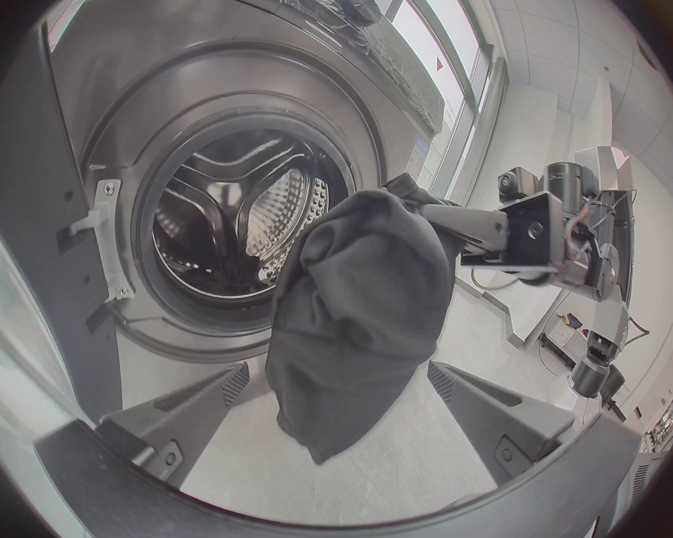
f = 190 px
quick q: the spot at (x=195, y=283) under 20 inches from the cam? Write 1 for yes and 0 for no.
1
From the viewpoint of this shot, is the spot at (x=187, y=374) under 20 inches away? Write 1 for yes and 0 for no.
1
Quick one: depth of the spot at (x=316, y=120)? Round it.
About 7 inches
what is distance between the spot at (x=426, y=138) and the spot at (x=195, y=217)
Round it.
About 22 inches
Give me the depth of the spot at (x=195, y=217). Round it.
About 15 inches
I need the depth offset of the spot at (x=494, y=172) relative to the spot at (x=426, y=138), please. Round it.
About 50 inches
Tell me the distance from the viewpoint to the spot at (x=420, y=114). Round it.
About 10 inches
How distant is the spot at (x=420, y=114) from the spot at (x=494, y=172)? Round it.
About 89 inches
